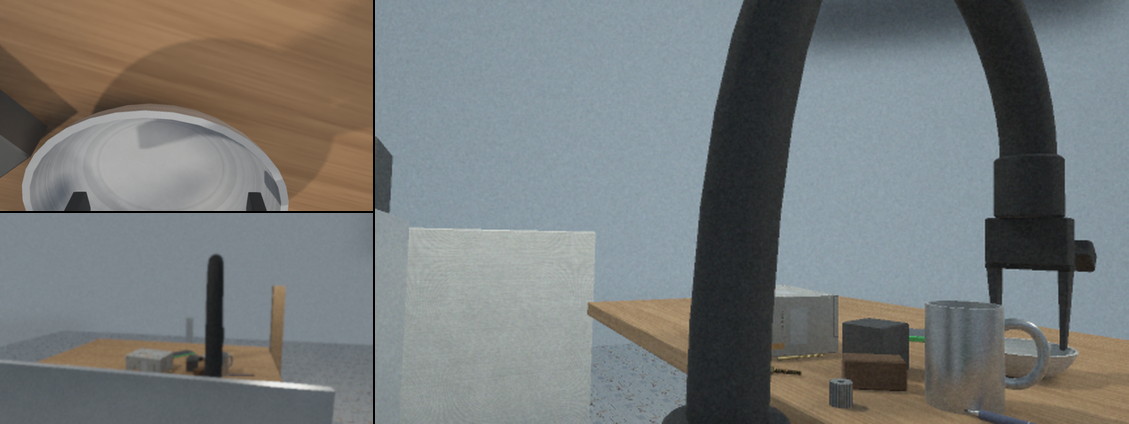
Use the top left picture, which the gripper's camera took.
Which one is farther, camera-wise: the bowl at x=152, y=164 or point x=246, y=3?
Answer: The bowl at x=152, y=164.
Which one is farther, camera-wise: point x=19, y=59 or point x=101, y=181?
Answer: Point x=101, y=181.
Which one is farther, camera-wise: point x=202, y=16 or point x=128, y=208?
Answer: Point x=128, y=208.
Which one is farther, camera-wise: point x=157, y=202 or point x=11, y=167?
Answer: Point x=157, y=202.
